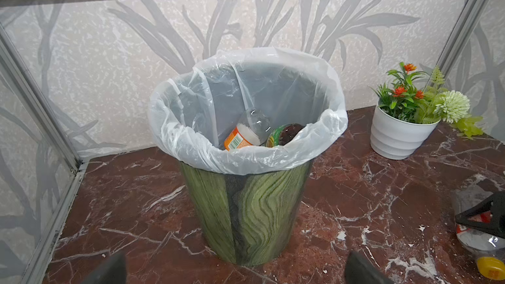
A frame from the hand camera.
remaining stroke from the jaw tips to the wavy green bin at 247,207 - 5.8 in
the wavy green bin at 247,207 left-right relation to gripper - right
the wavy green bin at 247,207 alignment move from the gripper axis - right: 0.7 in, down: 4.1 in
